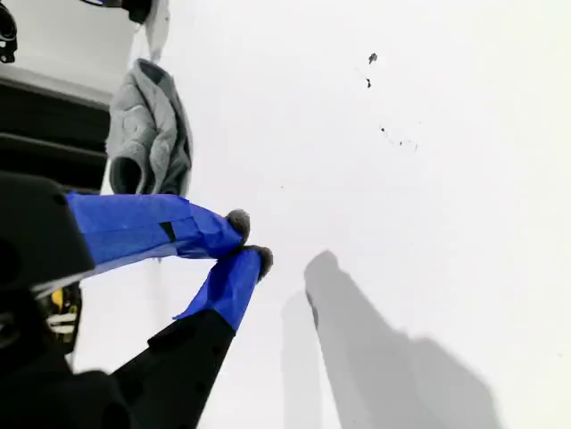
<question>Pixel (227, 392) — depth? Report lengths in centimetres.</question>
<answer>19.4 cm</answer>
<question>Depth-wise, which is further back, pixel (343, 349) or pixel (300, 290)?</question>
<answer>pixel (300, 290)</answer>
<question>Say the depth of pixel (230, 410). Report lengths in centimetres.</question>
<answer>18.9 cm</answer>
